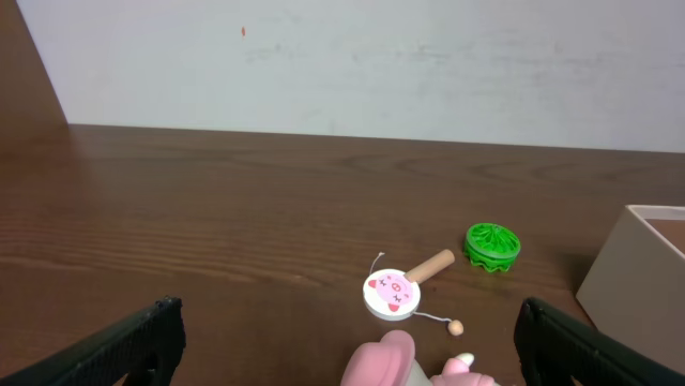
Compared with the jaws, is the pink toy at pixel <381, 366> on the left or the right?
right

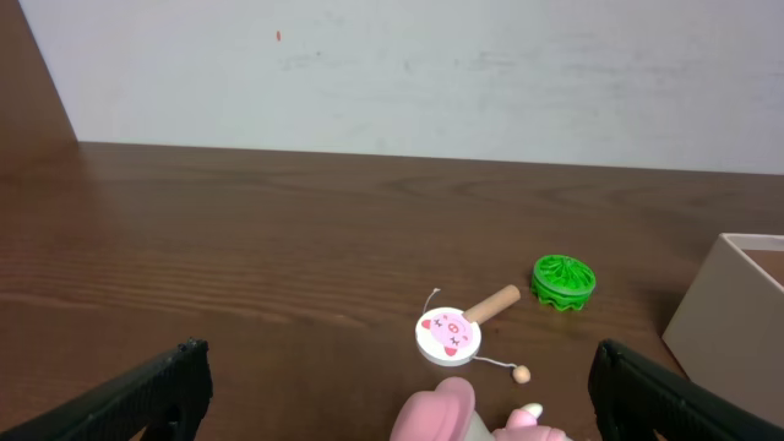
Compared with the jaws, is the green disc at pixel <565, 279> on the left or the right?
right

